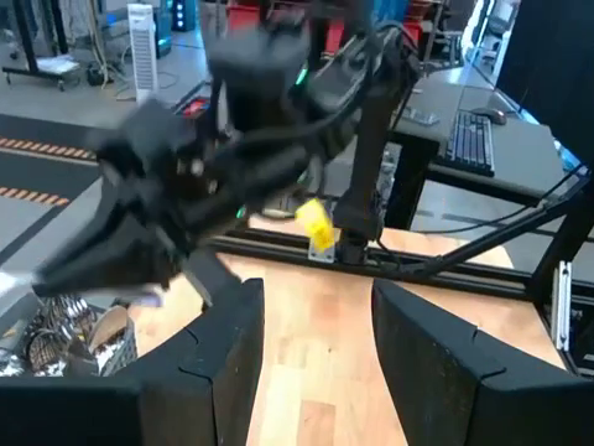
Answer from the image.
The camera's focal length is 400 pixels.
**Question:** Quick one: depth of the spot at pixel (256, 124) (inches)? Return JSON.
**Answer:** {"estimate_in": 10.5}

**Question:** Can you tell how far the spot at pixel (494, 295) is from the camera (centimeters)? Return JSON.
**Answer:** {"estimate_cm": 77.6}

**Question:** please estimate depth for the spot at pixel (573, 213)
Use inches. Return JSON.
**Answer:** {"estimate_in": 26.4}

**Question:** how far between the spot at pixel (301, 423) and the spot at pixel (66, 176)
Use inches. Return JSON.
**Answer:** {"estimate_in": 97.4}

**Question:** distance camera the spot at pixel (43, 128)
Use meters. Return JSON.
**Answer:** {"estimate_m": 2.954}

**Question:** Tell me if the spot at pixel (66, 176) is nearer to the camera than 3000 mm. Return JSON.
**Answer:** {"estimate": true}

